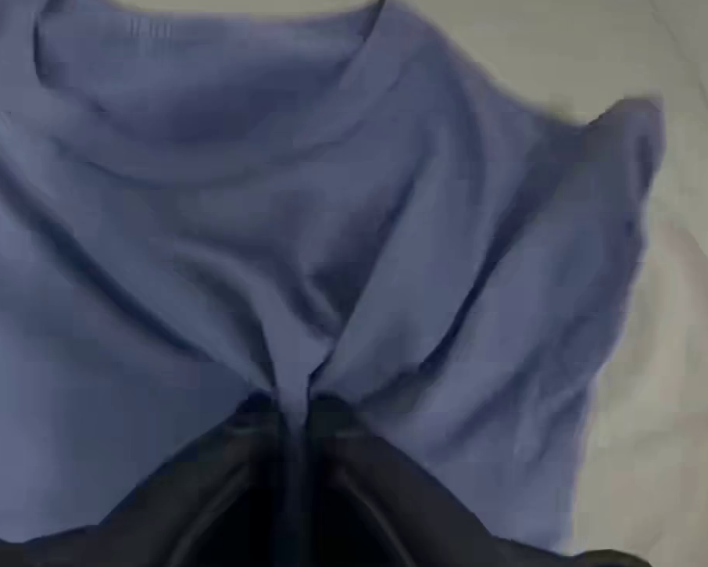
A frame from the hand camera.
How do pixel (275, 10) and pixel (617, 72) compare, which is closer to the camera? pixel (275, 10)
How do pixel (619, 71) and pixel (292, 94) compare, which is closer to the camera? pixel (292, 94)
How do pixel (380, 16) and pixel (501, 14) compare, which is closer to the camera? pixel (380, 16)
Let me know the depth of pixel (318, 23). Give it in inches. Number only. 6.1
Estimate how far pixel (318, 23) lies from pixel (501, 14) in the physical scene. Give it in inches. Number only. 3.8
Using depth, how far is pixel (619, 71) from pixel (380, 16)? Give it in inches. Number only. 5.5
